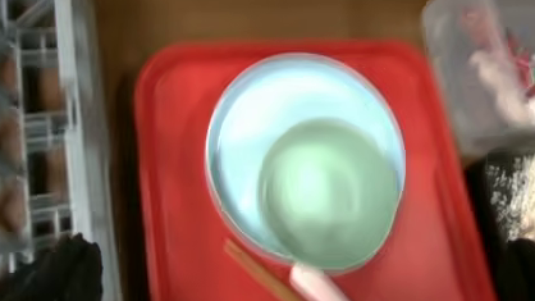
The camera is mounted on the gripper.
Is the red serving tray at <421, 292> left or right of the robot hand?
Should be right.
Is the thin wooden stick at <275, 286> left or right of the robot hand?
Should be left.
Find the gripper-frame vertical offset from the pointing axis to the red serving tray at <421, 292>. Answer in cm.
Move 24 centimeters down.
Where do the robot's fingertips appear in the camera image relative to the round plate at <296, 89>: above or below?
In the camera image, the robot's fingertips are below the round plate at <296, 89>.
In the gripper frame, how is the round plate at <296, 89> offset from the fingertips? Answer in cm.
Shift 1 centimeter left, 8 centimeters down and 29 centimeters forward.
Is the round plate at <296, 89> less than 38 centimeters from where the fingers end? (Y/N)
Y
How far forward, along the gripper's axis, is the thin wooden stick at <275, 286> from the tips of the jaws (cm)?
Estimated 17 centimeters.
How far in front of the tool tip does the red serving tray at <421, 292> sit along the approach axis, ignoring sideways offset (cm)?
Close to 20 centimeters.
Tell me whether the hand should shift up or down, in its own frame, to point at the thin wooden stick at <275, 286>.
Move down.
